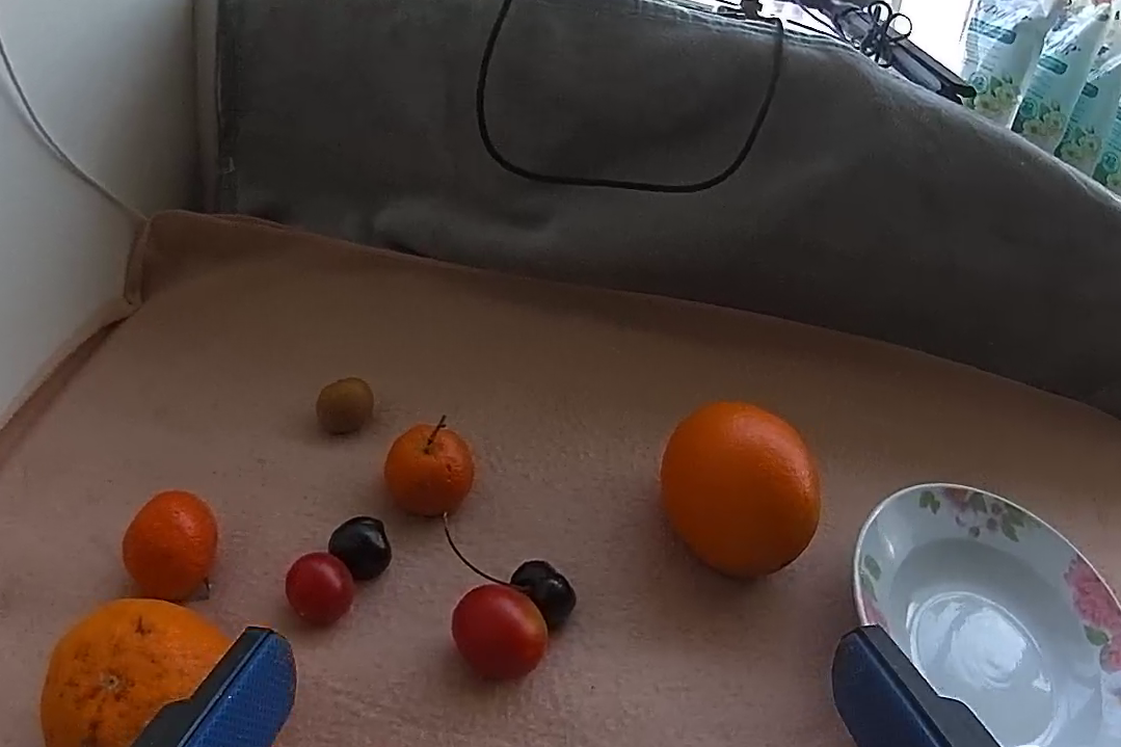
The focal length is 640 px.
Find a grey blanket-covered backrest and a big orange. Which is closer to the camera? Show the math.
Grey blanket-covered backrest: at (875, 213), depth: about 33.6 cm
Big orange: at (736, 471), depth: about 23.7 cm
Comparison: 23.7 < 33.6
Closer: big orange
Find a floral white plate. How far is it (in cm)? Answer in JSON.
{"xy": [995, 607], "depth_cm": 25.8}
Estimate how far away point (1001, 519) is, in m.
0.278
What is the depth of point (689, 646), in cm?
23.3
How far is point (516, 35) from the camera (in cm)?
29.2
